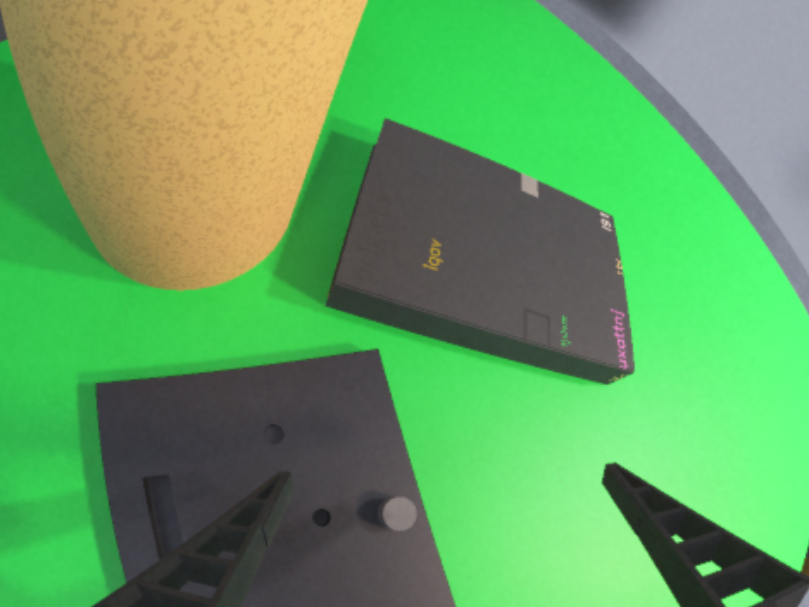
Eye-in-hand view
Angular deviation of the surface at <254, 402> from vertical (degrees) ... 90°
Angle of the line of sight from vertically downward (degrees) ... 33°
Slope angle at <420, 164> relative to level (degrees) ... 0°
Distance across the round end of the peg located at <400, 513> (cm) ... 1.4 cm
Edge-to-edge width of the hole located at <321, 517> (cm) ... 0.7 cm
